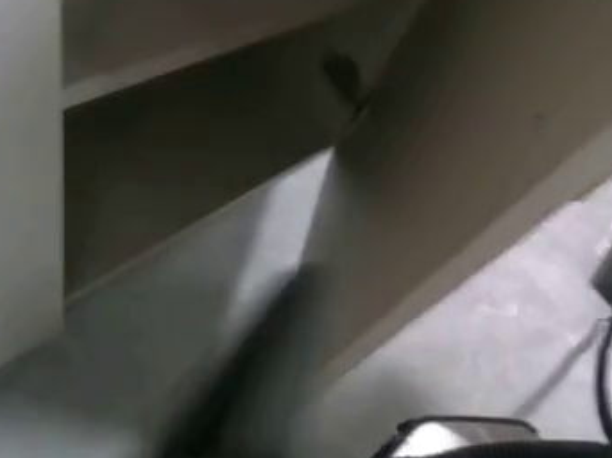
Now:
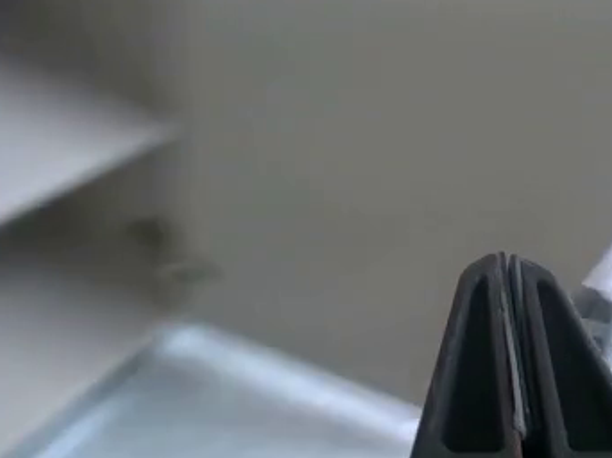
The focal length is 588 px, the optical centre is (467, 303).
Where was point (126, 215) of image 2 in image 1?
[335, 46]
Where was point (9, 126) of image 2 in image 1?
out of view
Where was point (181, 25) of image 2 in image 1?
out of view
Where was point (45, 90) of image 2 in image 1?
out of view
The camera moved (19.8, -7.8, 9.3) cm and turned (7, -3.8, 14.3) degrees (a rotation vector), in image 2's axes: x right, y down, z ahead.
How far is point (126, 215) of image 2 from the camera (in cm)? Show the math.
Match in image 1: (335, 46)
Lens distortion: small
With the camera's turn undone = (335, 46) rotated by (-7, 3.8, -14.3) degrees = (332, 163)
Parallax in x = 332 - 126 = 206 px
Pixels from centre = 332 - 467 = -135 px
Depth = (focal length × move right - pixels from centre × move ahead) / parallax = (588 × 19.8 - (-135) × 9.3) / 206 = (11642.4 - (-1255.5)) / 206 = 12897.9 / 206 = 62.6 cm
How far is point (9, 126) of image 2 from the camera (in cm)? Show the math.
Match in image 1: out of view, so can't triangulate
Depth ≈ 43.7 cm
